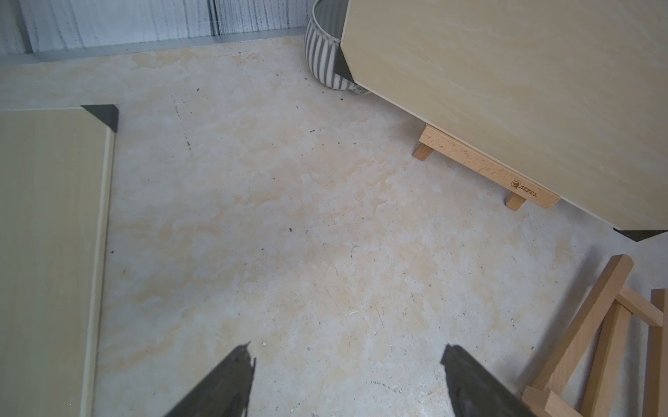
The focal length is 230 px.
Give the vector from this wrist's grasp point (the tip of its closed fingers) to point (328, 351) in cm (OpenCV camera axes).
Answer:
(-1.4, 7.7, 14.6)

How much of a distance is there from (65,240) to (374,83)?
35.0 cm

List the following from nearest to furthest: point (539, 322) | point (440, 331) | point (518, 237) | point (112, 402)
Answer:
point (112, 402), point (440, 331), point (539, 322), point (518, 237)

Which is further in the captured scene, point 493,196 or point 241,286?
point 493,196

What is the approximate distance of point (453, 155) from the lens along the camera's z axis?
0.286 metres

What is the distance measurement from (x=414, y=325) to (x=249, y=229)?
0.213m

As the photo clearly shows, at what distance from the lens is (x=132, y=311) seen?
0.221 m

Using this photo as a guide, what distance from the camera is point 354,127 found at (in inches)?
13.37

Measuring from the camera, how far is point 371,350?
0.249 m

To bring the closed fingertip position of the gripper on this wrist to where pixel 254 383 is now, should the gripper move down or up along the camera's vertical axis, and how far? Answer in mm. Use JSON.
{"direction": "down", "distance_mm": 95}

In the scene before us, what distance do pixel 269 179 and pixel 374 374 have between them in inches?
9.34

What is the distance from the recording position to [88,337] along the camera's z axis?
0.207 meters

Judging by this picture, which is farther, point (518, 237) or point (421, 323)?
point (518, 237)

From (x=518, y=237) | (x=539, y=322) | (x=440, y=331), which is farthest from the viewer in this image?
(x=518, y=237)

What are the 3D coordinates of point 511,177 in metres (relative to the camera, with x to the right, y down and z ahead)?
(0.205, -0.049, 0.282)

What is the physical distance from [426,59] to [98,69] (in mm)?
400

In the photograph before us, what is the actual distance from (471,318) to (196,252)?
323 millimetres

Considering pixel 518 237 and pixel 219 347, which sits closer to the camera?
pixel 219 347

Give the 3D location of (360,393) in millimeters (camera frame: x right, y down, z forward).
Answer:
(19, 163, 234)

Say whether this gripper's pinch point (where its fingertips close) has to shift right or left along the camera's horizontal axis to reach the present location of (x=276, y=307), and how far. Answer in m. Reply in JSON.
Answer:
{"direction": "left", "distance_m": 0.069}

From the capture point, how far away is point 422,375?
0.821ft

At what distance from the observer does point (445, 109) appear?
25.6 centimetres

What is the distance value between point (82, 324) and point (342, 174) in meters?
0.295

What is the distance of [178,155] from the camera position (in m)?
0.278

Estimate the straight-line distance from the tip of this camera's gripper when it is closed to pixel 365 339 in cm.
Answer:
17.3

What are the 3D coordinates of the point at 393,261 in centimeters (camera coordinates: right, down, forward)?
(6.3, 4.7, 28.6)

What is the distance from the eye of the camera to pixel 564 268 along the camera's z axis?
0.328 metres
